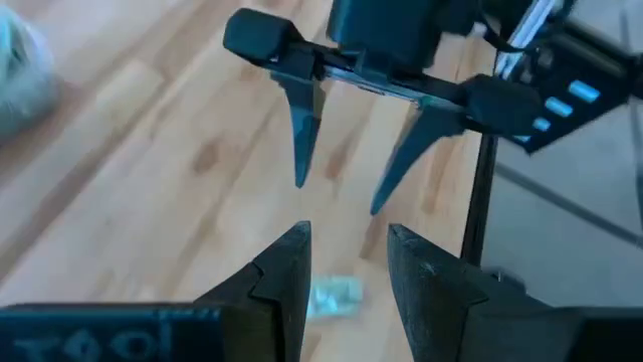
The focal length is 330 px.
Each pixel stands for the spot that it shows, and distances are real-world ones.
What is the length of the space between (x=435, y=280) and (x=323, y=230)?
21.6 cm

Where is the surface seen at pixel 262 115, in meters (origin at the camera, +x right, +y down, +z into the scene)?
(-0.059, -0.066, 0.314)

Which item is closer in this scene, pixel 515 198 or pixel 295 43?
pixel 295 43

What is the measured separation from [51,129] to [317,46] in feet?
0.74

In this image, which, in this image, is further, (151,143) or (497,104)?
(151,143)

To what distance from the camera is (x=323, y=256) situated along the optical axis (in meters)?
0.28

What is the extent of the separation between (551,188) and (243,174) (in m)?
1.59

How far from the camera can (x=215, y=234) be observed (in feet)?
0.85

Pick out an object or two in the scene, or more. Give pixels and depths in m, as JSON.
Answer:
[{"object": "sachet", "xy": [335, 297], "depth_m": 0.257}]

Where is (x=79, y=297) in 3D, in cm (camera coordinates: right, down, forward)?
(-16.6, 7.7, 21.9)

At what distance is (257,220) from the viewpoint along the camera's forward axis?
0.893 feet

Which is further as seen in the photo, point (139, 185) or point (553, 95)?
point (553, 95)

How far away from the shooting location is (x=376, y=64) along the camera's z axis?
0.19 metres

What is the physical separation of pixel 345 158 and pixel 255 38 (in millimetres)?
157

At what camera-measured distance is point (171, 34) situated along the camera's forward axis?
1.055ft

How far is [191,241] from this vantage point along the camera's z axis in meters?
0.25

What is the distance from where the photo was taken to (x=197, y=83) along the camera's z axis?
308mm

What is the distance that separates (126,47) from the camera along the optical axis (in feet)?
0.99
